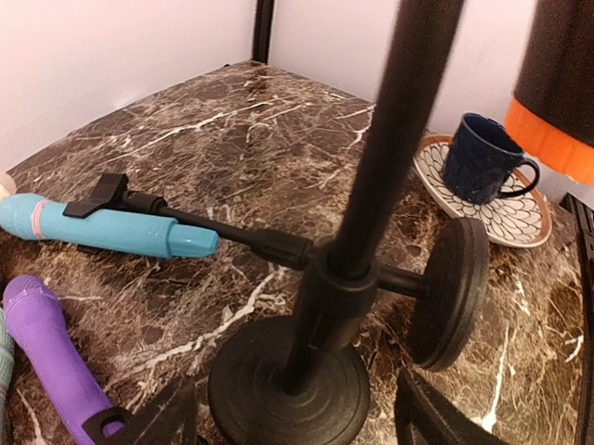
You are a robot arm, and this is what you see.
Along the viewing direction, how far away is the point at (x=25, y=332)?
The camera is 151 mm from the point at (x=25, y=332).
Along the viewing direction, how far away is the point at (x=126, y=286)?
The camera is 234 mm from the point at (x=126, y=286).
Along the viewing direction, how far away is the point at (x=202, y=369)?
The camera is 200 mm from the point at (x=202, y=369).
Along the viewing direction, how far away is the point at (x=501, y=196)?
The camera is 339 mm from the point at (x=501, y=196).
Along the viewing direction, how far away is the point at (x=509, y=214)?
The camera is 347 mm from the point at (x=509, y=214).
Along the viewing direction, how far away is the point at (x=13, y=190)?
The camera is 254 mm from the point at (x=13, y=190).
